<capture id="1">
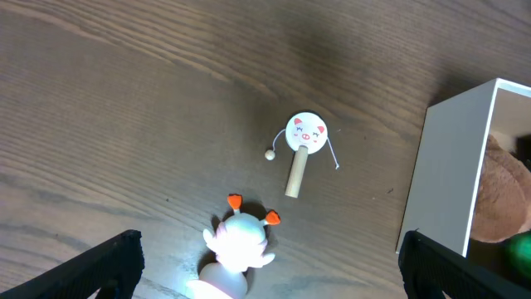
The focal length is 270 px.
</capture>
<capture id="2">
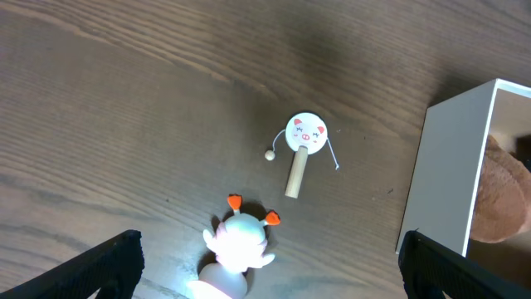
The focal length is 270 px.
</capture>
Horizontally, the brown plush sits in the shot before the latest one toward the right.
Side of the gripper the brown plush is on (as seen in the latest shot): right
